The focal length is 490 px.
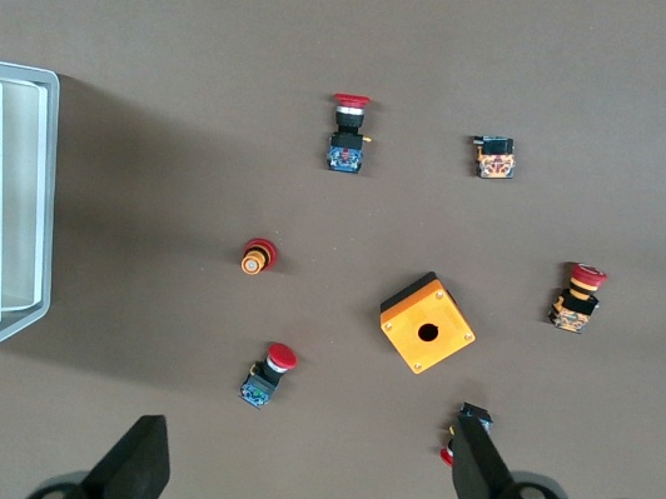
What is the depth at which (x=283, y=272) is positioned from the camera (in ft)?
1.886

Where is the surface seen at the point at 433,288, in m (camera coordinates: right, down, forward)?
(0.108, 0.042, 0.515)

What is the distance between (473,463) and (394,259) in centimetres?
44.3

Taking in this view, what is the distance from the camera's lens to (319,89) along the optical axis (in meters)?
0.520

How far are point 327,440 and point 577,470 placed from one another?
336 millimetres

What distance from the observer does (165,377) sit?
2.040ft

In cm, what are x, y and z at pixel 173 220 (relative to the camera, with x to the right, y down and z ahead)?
(-18.4, -3.3, 56.8)

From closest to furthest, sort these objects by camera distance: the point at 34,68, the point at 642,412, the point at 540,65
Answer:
the point at 540,65 → the point at 34,68 → the point at 642,412

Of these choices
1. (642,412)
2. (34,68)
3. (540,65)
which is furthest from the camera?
(642,412)

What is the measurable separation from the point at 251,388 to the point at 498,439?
1.071 ft

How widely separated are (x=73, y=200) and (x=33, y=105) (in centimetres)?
10.8

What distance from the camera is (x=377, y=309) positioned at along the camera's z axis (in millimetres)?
579

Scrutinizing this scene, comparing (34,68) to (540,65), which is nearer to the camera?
(540,65)

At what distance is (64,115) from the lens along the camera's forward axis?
0.546 metres

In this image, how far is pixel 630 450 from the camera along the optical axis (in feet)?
1.986

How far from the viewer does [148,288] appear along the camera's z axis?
0.592 metres

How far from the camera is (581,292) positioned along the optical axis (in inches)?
20.92

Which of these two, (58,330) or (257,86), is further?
(58,330)

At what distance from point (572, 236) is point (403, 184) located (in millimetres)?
203

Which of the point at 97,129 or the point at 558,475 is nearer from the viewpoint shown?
the point at 97,129

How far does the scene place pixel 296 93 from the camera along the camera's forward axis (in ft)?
1.716

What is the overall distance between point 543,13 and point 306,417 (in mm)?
537

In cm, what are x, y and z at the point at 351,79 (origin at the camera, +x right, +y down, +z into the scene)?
(1.9, -17.9, 51.6)
